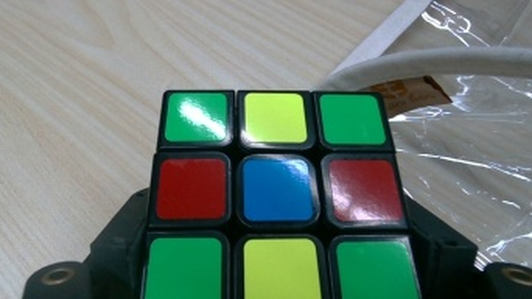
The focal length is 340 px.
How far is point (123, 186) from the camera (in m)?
0.137
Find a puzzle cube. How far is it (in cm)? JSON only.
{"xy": [280, 204], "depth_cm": 6.3}
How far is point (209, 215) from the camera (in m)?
0.063
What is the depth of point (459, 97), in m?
0.152
